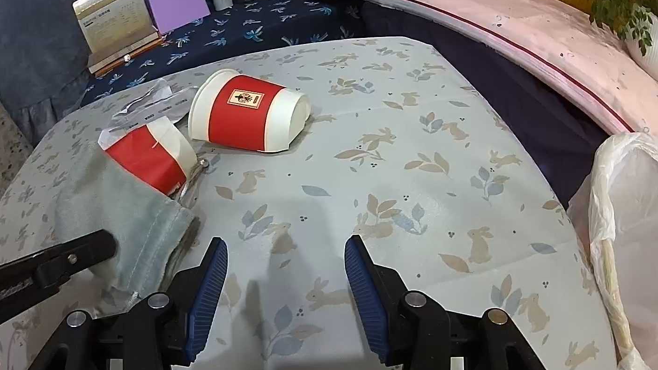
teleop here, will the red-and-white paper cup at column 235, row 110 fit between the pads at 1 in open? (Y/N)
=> N
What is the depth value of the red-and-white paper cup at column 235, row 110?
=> 21.6 cm
